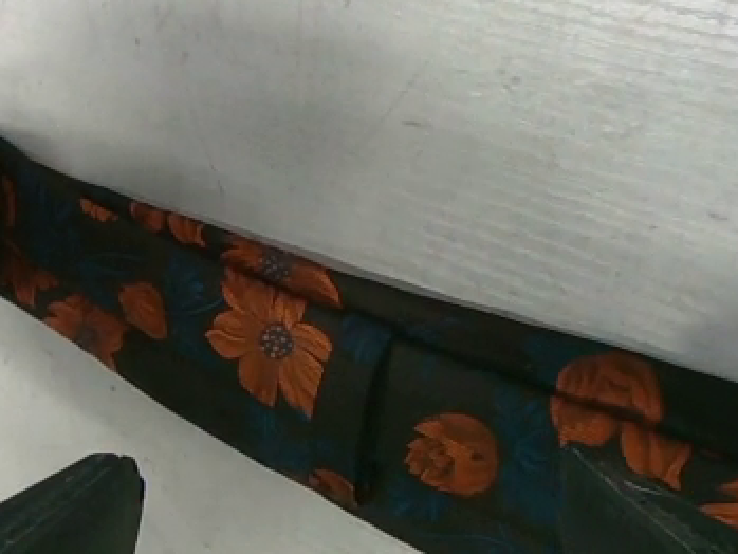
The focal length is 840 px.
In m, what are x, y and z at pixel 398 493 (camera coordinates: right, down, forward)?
(0.007, 0.055, 0.209)

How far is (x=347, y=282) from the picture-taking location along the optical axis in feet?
0.685

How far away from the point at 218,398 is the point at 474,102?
109 millimetres

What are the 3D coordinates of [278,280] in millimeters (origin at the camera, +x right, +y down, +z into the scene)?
(-24, 1, 219)

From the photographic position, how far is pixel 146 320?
0.242 meters

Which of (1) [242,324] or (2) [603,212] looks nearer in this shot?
(2) [603,212]

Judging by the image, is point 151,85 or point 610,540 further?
point 151,85

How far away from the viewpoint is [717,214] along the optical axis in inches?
6.35

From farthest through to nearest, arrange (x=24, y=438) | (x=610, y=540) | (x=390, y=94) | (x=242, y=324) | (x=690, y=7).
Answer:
(x=24, y=438) > (x=242, y=324) > (x=390, y=94) > (x=690, y=7) > (x=610, y=540)

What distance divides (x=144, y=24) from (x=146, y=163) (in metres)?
0.038

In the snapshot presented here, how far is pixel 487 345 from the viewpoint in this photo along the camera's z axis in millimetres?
191

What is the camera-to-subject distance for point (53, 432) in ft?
0.980

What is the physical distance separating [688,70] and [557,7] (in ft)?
0.095

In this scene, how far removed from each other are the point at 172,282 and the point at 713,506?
0.150 metres

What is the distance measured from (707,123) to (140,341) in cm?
16.5

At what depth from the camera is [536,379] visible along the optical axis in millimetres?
185

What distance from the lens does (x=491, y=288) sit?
191 millimetres

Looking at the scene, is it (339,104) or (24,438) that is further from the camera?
(24,438)

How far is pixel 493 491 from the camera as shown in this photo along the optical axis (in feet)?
0.632

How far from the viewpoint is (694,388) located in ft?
0.549

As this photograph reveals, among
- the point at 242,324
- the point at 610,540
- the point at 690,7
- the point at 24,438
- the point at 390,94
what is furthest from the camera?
the point at 24,438

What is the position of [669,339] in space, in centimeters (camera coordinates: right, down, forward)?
(6.2, 1.3, 17.1)

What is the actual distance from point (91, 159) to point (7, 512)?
167mm
